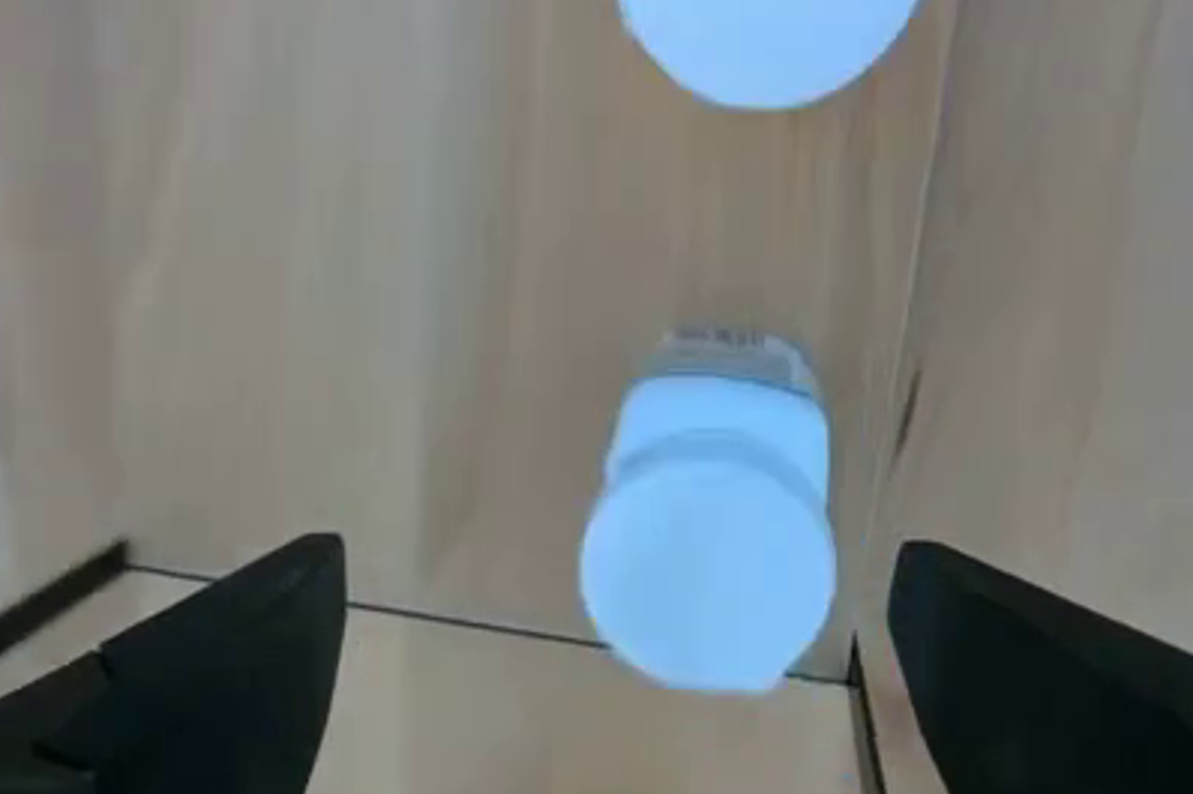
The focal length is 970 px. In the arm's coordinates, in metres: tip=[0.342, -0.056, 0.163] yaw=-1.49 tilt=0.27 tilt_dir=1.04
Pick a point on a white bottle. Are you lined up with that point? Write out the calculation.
White bottle: at (705, 561)
Spot straight below the gripper: (658, 498)
Gap right in the image ~ 0.007 m
Gap up in the image ~ -0.010 m
Image right, in the arm's axes = (cos(yaw), sin(yaw)) = (cos(-1.49), sin(-1.49)) = (0.081, -0.997)
Image up, in the arm's axes = (-sin(yaw), cos(yaw)) = (0.997, 0.081)
Move = gap right * image right + gap up * image up = 0.007 * (0.081, -0.997) + (-0.010) * (0.997, 0.081) = (-0.009, -0.008) m
Goal = tip + move = (0.342, -0.056) + (-0.009, -0.008) = (0.333, -0.064) m
Distance to move = sqrt((-0.009)**2 + (-0.008)**2) = 0.012 m
Lined up (within 0.02 m)? 0.012 < 0.02, so yes
